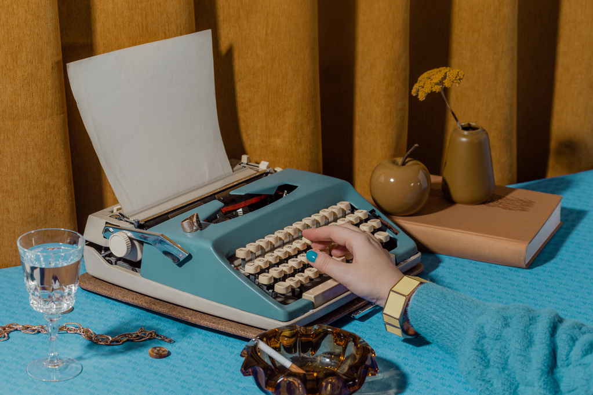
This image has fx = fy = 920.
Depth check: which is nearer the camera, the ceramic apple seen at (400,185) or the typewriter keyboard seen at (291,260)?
the typewriter keyboard

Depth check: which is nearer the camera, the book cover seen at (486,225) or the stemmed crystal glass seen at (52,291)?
the stemmed crystal glass

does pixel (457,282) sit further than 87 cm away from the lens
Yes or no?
yes

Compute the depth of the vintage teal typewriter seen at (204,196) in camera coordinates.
123.2 cm

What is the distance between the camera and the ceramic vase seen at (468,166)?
134.3 cm

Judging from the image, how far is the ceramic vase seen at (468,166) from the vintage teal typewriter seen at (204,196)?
39.4 cm

